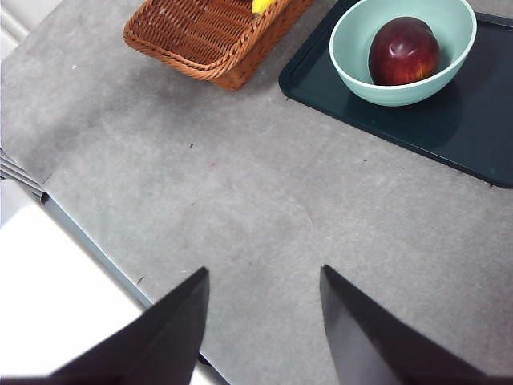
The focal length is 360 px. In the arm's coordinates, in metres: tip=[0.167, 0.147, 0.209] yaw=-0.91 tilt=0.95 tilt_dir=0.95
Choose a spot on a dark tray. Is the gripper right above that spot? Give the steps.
Dark tray: pixel (448, 127)
Where the gripper would land: (352, 348)
Error right in the image ≈ 0.106 m
Error up in the image ≈ 0.177 m
Image right, in the arm's axes = (cos(yaw), sin(yaw)) = (cos(-0.91), sin(-0.91)) = (0.614, -0.790)
Image up, in the arm's axes = (-sin(yaw), cos(yaw)) = (0.790, 0.614)
Move = error right * image right + error up * image up = 0.106 * (0.614, -0.790) + 0.177 * (0.790, 0.614) = (0.205, 0.025) m
New position = tip + move = (0.167, 0.147) + (0.205, 0.025) = (0.372, 0.172) m
Length of the move = sqrt(0.205^2 + 0.025^2) = 0.207 m
Lined up (within 0.02 m)? 0.207 >= 0.02, so no
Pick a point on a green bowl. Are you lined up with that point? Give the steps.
Green bowl: pixel (352, 49)
Where the gripper would land: (352, 348)
Error right in the image ≈ 0.037 m
Error up in the image ≈ 0.266 m
Image right, in the arm's axes = (cos(yaw), sin(yaw)) = (cos(-0.91), sin(-0.91)) = (0.614, -0.790)
Image up, in the arm's axes = (-sin(yaw), cos(yaw)) = (0.790, 0.614)
Move = error right * image right + error up * image up = 0.037 * (0.614, -0.790) + 0.266 * (0.790, 0.614) = (0.233, 0.134) m
New position = tip + move = (0.167, 0.147) + (0.233, 0.134) = (0.400, 0.281) m
Length of the move = sqrt(0.233^2 + 0.134^2) = 0.269 m
Lined up (within 0.02 m)? 0.269 >= 0.02, so no
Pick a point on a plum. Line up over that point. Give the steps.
Plum: pixel (404, 50)
Where the gripper would land: (352, 348)
Error right in the image ≈ 0.079 m
Error up in the image ≈ 0.220 m
Image right, in the arm's axes = (cos(yaw), sin(yaw)) = (cos(-0.91), sin(-0.91)) = (0.614, -0.790)
Image up, in the arm's axes = (-sin(yaw), cos(yaw)) = (0.790, 0.614)
Move = error right * image right + error up * image up = 0.079 * (0.614, -0.790) + 0.220 * (0.790, 0.614) = (0.222, 0.073) m
New position = tip + move = (0.167, 0.147) + (0.222, 0.073) = (0.389, 0.220) m
Length of the move = sqrt(0.222^2 + 0.073^2) = 0.234 m
Lined up already (within 0.02 m)? 0.234 >= 0.02, so no
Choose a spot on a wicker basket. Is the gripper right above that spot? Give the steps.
Wicker basket: pixel (213, 37)
Where the gripper would land: (352, 348)
Error right in the image ≈ -0.132 m
Error up in the image ≈ 0.378 m
Image right, in the arm's axes = (cos(yaw), sin(yaw)) = (cos(-0.91), sin(-0.91)) = (0.614, -0.790)
Image up, in the arm's axes = (-sin(yaw), cos(yaw)) = (0.790, 0.614)
Move = error right * image right + error up * image up = -0.132 * (0.614, -0.790) + 0.378 * (0.790, 0.614) = (0.218, 0.336) m
New position = tip + move = (0.167, 0.147) + (0.218, 0.336) = (0.385, 0.483) m
Length of the move = sqrt(0.218^2 + 0.336^2) = 0.401 m
Lined up (within 0.02 m)? 0.401 >= 0.02, so no
